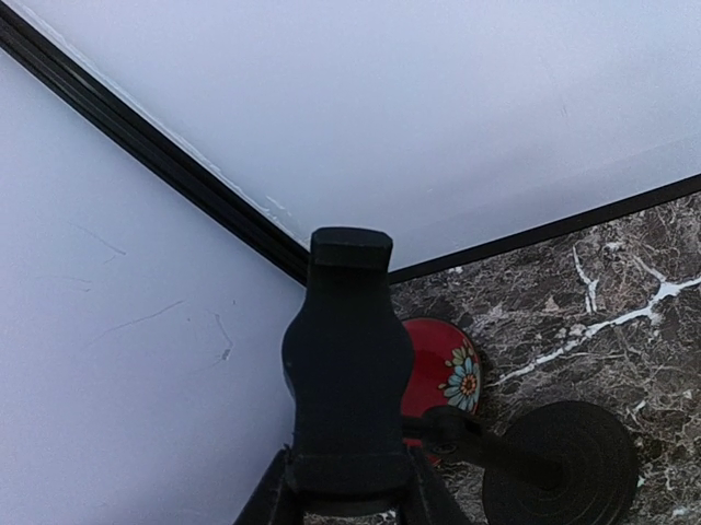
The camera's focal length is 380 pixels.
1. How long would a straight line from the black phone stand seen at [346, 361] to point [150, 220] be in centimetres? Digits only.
34.8
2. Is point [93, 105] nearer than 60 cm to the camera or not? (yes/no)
yes
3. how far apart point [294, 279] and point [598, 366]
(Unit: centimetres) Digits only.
37.3
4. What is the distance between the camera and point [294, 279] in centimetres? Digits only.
49.5
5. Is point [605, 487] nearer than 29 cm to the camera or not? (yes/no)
yes
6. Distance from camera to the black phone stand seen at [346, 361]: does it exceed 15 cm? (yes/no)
no
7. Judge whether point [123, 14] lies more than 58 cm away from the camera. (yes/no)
no
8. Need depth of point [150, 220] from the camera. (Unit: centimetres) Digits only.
36.4
